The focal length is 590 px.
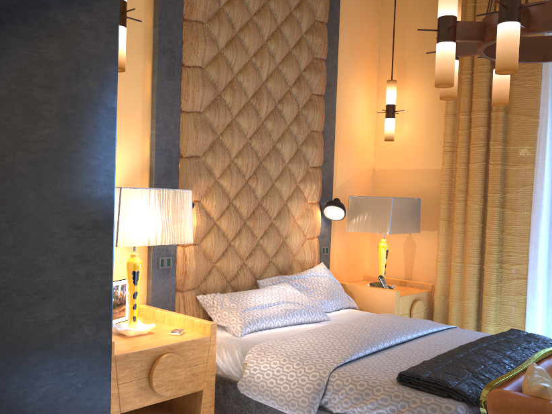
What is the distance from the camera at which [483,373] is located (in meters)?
2.89

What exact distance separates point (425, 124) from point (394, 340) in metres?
2.43

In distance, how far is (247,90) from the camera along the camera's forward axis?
13.9ft

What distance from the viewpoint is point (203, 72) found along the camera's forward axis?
155 inches

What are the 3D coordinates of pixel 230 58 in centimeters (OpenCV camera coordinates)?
(-32, -102, 411)

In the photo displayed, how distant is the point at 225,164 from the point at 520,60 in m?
1.93

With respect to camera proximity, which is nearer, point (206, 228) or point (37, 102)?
point (37, 102)

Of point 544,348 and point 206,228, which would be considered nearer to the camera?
point 544,348

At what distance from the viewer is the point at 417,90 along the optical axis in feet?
17.7

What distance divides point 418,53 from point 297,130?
152 centimetres

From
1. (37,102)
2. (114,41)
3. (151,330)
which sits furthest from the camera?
(151,330)

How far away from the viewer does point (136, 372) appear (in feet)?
9.42

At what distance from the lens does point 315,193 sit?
4871 millimetres

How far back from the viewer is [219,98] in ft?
13.3

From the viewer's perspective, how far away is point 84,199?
2.02 m

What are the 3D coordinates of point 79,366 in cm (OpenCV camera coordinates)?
(-68, 55, 202)

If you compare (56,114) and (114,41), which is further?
(114,41)

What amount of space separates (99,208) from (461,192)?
3526 mm

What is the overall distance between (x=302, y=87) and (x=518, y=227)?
1.99 m

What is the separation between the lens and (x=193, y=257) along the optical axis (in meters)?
3.90

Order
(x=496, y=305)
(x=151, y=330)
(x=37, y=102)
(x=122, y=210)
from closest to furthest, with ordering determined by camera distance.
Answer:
(x=37, y=102)
(x=122, y=210)
(x=151, y=330)
(x=496, y=305)

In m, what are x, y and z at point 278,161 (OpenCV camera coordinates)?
(0.02, -0.35, 4.50)

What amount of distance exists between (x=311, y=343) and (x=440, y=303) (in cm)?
202
